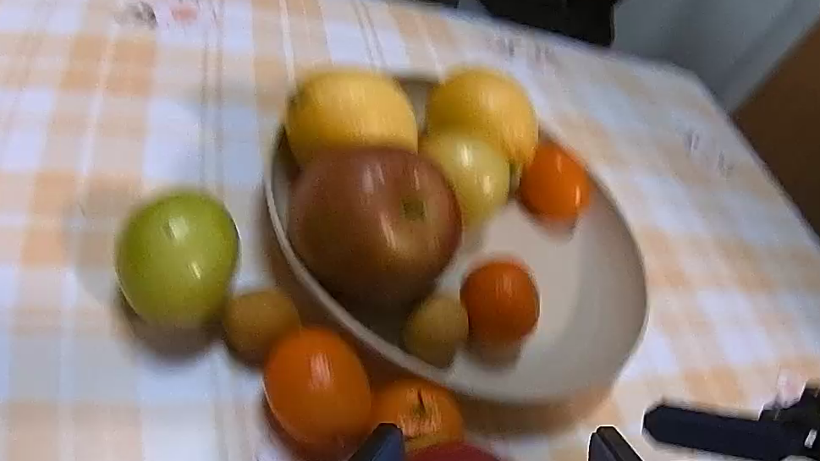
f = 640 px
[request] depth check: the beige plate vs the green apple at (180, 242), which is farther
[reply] The beige plate.
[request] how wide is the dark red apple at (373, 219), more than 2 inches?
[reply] Yes.
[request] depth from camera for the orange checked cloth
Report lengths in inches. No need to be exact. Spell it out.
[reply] Nine inches.
